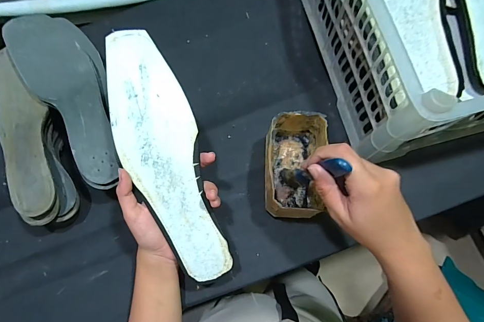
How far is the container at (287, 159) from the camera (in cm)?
38.5
